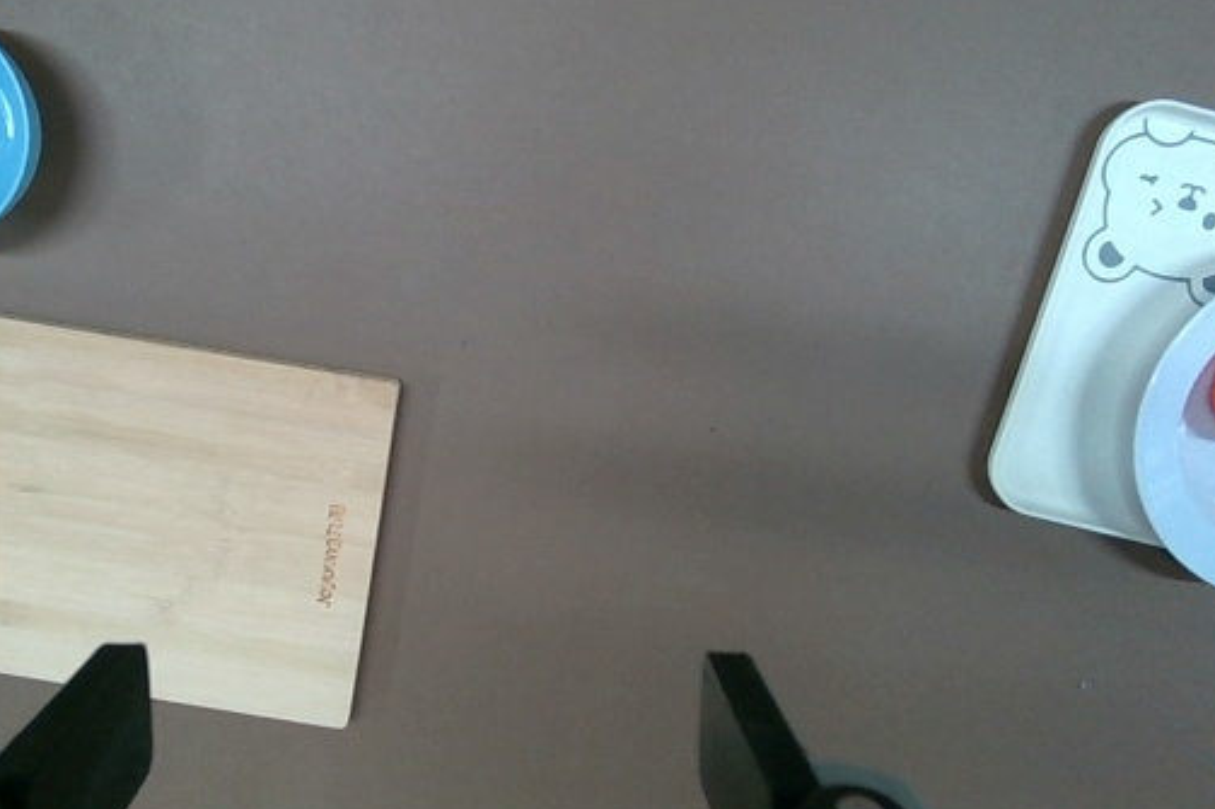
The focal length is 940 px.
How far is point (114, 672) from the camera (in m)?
0.138
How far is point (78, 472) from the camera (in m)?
0.589
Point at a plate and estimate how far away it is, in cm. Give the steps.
Pixel: (1189, 460)
Edge pixels: (1193, 317), (1193, 573)
Span in the image = 573 - 317 = 256 px
Physical span ~ 16.2 cm
Depth = focal length * physical span / span in the image = 940 * 16.2 / 256 = 59.5 cm
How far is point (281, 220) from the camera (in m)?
0.575
